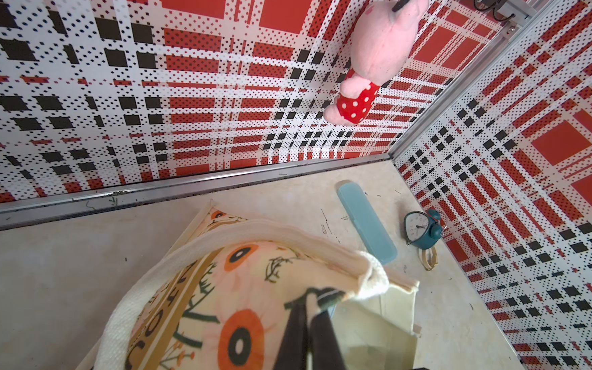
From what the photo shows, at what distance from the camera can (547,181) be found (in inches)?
20.34

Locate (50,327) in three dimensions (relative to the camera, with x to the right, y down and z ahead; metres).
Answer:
(-0.327, 0.178, 0.319)

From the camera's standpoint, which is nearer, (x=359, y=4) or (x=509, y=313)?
(x=359, y=4)

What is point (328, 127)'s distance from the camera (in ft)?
2.01

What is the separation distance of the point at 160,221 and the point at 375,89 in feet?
1.45

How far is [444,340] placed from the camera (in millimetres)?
506

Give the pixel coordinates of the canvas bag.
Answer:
[208, 287]

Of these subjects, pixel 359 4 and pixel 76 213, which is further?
pixel 76 213

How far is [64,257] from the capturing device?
36.1 centimetres

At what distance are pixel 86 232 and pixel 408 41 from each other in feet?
1.86

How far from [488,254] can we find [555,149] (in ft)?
1.01

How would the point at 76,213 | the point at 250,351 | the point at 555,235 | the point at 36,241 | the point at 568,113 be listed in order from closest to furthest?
the point at 250,351, the point at 36,241, the point at 76,213, the point at 568,113, the point at 555,235

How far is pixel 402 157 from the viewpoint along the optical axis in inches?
32.66

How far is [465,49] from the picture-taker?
0.54m

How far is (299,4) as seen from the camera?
0.32 meters

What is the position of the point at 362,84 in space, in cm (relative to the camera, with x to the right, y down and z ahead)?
(10.6, -14.8, 35.4)

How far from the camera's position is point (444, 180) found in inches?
28.25

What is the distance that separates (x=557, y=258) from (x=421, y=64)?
0.55 m
